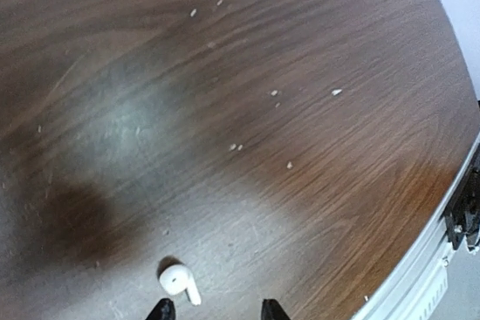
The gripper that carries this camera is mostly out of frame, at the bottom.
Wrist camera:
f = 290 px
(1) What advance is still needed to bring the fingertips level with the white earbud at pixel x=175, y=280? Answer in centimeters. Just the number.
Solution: 5.2
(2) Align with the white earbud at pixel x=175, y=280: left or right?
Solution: left
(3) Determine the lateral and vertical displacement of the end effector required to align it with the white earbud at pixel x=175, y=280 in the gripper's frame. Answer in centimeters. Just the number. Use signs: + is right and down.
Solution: (-2.4, 4.1)
